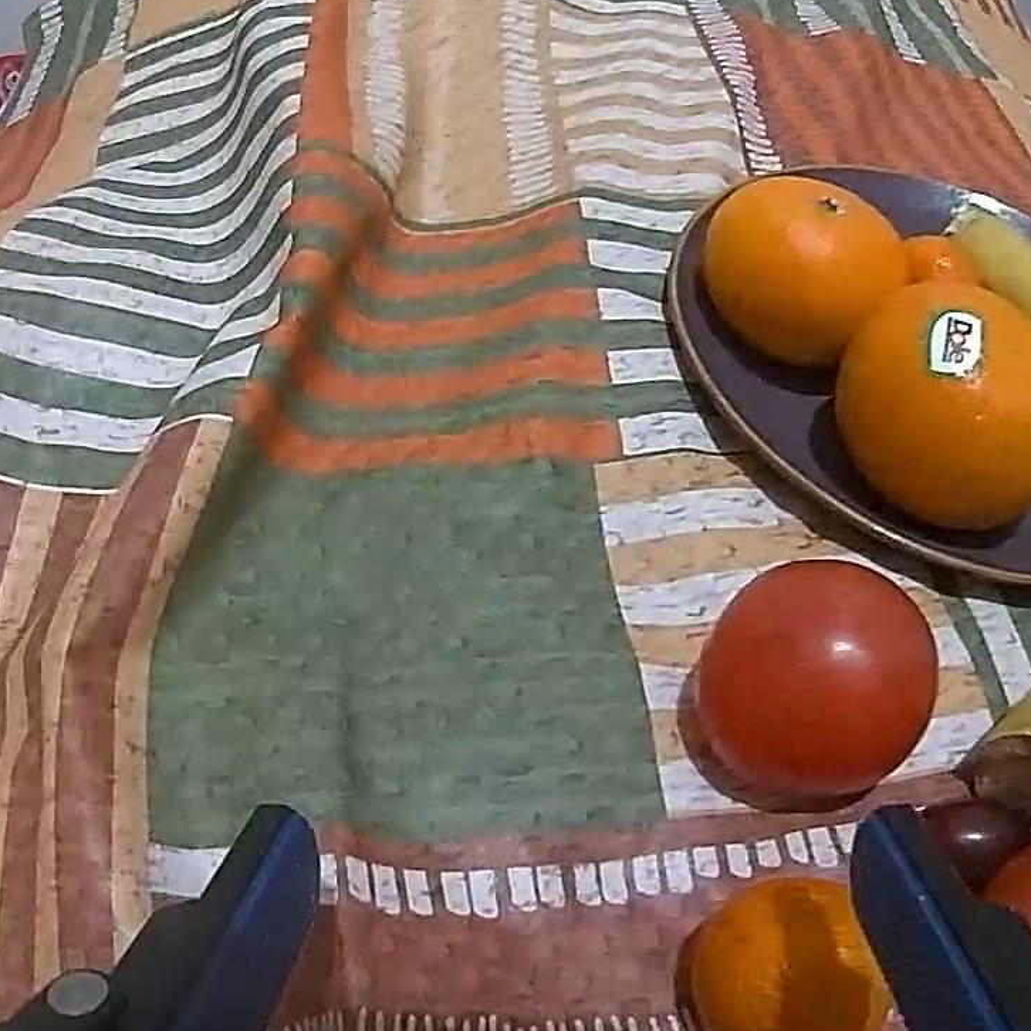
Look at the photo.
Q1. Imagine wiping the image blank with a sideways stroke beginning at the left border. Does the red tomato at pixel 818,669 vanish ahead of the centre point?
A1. no

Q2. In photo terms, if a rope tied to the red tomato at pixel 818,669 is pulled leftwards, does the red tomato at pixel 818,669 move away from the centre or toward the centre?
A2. toward the centre

